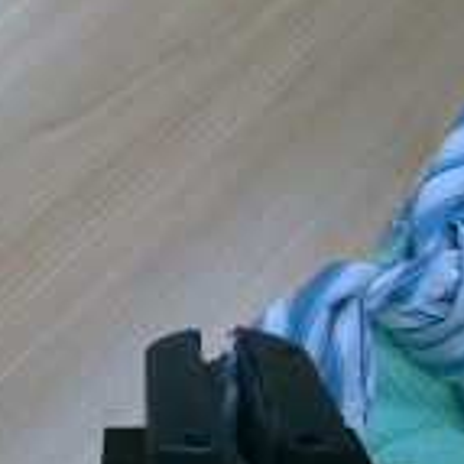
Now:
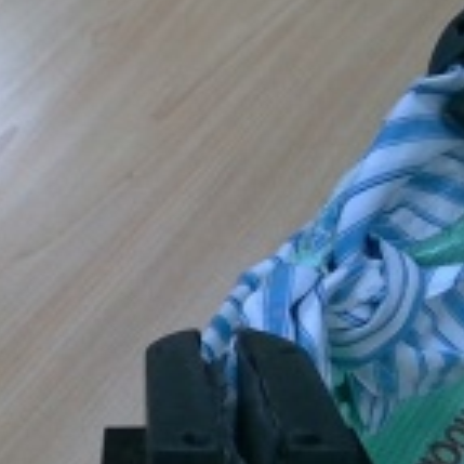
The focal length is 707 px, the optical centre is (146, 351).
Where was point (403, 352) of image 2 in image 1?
moved
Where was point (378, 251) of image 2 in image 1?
moved
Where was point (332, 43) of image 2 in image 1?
out of view
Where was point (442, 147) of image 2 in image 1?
moved
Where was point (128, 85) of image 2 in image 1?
out of view
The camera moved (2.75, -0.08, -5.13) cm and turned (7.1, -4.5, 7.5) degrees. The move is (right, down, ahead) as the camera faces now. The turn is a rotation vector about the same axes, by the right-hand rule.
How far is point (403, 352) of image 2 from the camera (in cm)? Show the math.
In image 1: it moved, so can't triangulate
Depth ≈ 15.0 cm
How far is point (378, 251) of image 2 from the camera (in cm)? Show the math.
In image 1: it moved, so can't triangulate
Depth ≈ 14.7 cm
